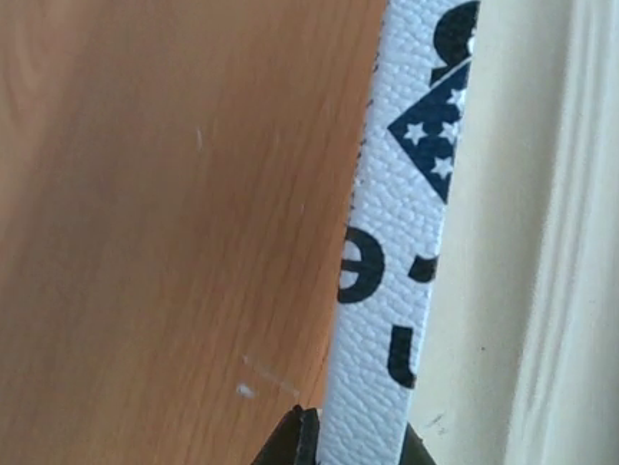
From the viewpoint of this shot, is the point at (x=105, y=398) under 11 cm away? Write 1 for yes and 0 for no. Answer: 0
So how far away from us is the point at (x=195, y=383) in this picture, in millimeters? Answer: 247
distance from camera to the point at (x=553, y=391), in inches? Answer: 9
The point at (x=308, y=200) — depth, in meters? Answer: 0.25
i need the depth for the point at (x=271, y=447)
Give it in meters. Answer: 0.08
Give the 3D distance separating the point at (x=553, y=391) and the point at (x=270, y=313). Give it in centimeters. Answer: 13
